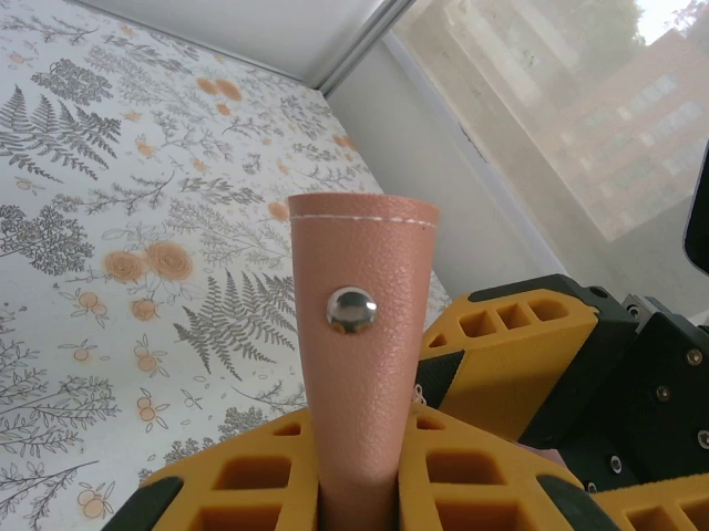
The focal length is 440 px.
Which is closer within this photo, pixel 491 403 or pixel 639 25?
pixel 491 403

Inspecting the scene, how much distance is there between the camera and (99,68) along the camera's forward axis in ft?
1.463

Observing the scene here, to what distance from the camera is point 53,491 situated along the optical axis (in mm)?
238

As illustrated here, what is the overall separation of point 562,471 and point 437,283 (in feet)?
2.240

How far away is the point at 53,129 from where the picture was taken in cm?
36.7

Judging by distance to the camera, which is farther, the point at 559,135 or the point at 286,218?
the point at 559,135

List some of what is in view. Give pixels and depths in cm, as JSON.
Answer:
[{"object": "leather", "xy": [359, 365], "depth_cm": 5.8}]

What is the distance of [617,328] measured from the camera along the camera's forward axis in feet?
0.441

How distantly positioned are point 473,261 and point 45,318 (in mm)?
674

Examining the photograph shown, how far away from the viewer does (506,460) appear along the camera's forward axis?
6.7cm

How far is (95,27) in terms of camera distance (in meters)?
0.477

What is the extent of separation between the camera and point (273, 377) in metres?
0.386

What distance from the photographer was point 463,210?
0.806 m

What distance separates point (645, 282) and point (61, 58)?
82.1 cm

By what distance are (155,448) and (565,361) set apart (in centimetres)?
26.3

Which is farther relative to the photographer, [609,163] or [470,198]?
[470,198]

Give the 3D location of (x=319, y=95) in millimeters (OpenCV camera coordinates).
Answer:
(-57, -323, 825)

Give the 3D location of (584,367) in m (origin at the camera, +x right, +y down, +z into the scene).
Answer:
(0.077, 0.034, 0.142)
